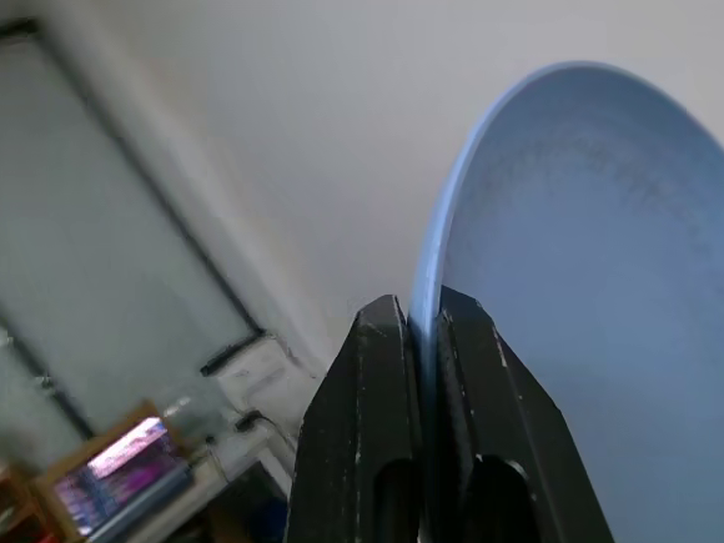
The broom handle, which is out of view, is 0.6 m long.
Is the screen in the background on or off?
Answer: Turned on
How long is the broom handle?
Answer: 0.6 m
what is distance of the spot at column 511, row 376 to the camera
Roughly is fine. Use a full sentence.
Answer: In camera coordinates, the spot at column 511, row 376 has a depth of 7 cm.
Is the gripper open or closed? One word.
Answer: Closed
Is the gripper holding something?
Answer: Yes, the gripper is holding a blue plate.
